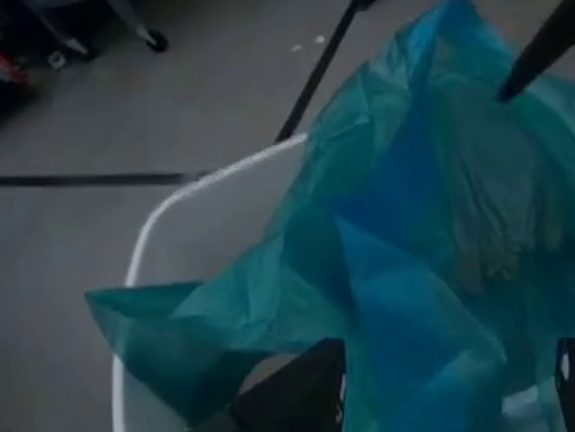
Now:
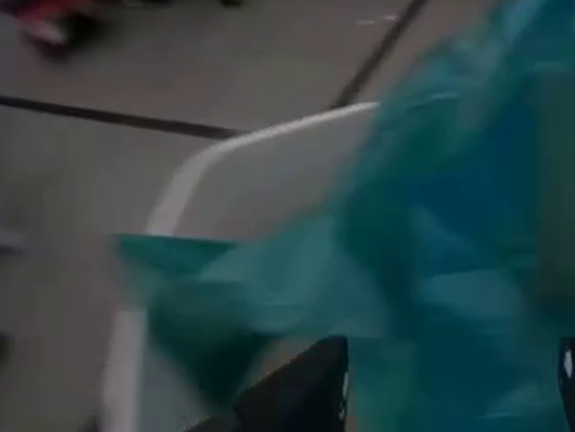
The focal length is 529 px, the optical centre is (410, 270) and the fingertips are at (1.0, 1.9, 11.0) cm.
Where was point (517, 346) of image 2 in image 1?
[450, 325]
